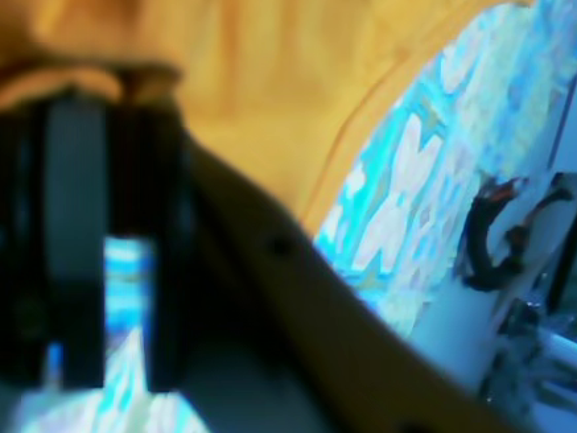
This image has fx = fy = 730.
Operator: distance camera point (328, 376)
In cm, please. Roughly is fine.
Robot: About 7 centimetres
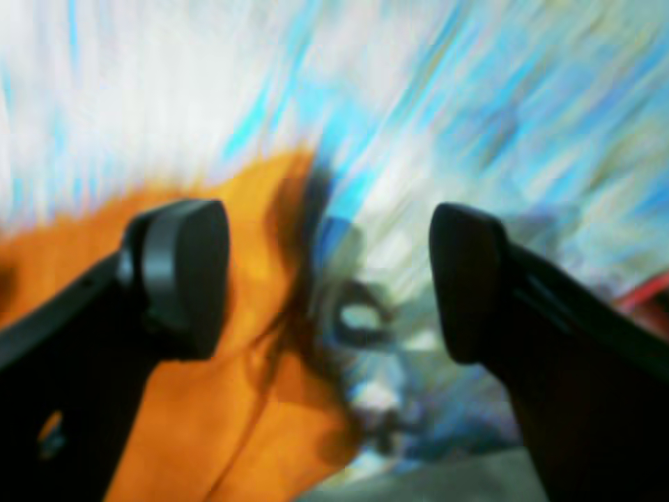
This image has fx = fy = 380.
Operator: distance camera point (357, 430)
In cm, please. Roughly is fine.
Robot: About 19 centimetres
